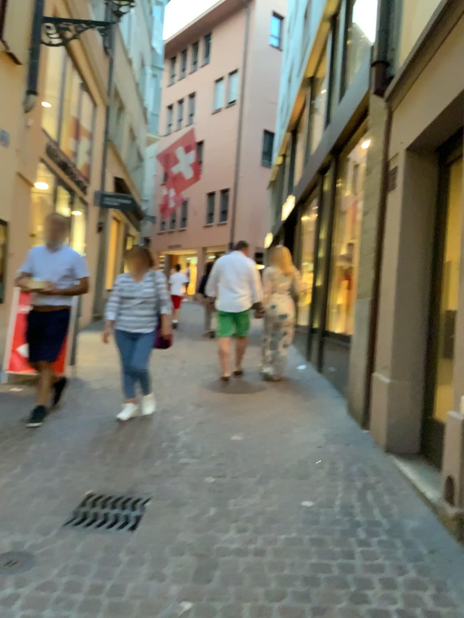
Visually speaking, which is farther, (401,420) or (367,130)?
(367,130)

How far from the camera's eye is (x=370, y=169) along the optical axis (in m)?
4.70

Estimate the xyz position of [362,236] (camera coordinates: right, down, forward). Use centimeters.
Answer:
(120, -60, 473)

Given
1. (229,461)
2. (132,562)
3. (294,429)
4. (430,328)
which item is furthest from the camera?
(294,429)

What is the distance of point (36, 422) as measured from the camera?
13.4 ft

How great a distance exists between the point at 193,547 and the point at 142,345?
92.8 inches

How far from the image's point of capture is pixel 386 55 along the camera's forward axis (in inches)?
170

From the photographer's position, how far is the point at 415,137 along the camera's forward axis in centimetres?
352

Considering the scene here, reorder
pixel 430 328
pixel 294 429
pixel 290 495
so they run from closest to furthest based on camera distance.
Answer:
pixel 290 495, pixel 430 328, pixel 294 429

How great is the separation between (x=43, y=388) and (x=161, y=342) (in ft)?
3.51

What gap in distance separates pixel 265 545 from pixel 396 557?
59cm

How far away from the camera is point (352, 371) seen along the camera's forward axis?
190 inches

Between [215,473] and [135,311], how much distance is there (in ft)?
5.75

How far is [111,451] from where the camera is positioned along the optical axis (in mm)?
3627

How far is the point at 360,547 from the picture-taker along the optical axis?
7.95 feet

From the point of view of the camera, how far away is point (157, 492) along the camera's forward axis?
3.02 meters

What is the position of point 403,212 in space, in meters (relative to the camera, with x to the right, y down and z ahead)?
(1.35, -0.70, 4.04)

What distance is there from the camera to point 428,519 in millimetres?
2730

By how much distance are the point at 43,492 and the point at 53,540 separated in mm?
548

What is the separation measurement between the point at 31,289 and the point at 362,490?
9.91 ft

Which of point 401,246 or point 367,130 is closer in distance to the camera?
point 401,246

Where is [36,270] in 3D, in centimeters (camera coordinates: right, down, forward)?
(-164, -27, 434)

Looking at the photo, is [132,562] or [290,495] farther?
[290,495]
